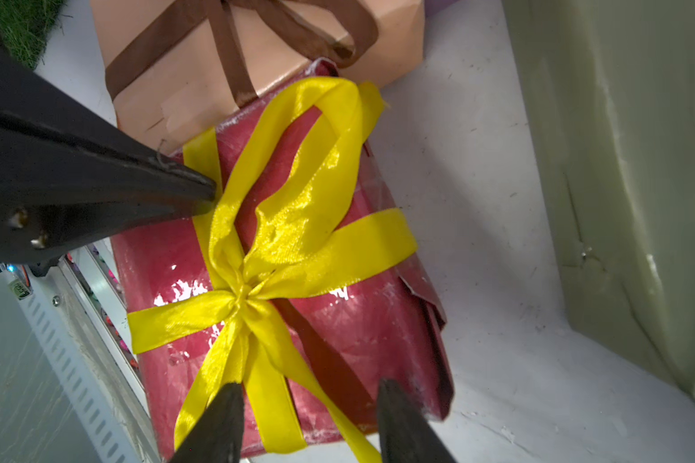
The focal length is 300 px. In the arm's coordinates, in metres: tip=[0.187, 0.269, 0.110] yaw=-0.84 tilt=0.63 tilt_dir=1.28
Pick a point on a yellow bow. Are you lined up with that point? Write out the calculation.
Yellow bow: at (241, 296)
Spot straight below the gripper: (327, 373)
Error right in the image: about -0.035 m
Error up in the image: about 0.026 m
Image right, in the arm's axes = (cos(yaw), sin(yaw)) = (cos(-0.84), sin(-0.84)) = (0.667, -0.745)
Image up, in the arm's axes = (-sin(yaw), cos(yaw)) = (0.745, 0.667)
Move = error right * image right + error up * image up = -0.035 * (0.667, -0.745) + 0.026 * (0.745, 0.667) = (-0.004, 0.043) m
Goal = tip + move = (0.187, 0.269) + (-0.004, 0.043) = (0.183, 0.312) m
Length of the move = sqrt((-0.004)^2 + 0.043^2) = 0.043 m
Lined up (within 0.02 m)? 0.043 >= 0.02, so no
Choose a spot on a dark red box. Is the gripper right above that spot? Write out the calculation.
Dark red box: at (369, 330)
Spot straight below the gripper: (327, 373)
Error right in the image: about 0.016 m
Error up in the image: about 0.016 m
Image right, in the arm's axes = (cos(yaw), sin(yaw)) = (cos(-0.84), sin(-0.84)) = (0.667, -0.745)
Image up, in the arm's axes = (-sin(yaw), cos(yaw)) = (0.745, 0.667)
Move = error right * image right + error up * image up = 0.016 * (0.667, -0.745) + 0.016 * (0.745, 0.667) = (0.023, -0.001) m
Goal = tip + move = (0.187, 0.269) + (0.023, -0.001) = (0.210, 0.268) m
Length of the move = sqrt(0.023^2 + (-0.001)^2) = 0.023 m
Lined up (within 0.02 m)? 0.023 >= 0.02, so no
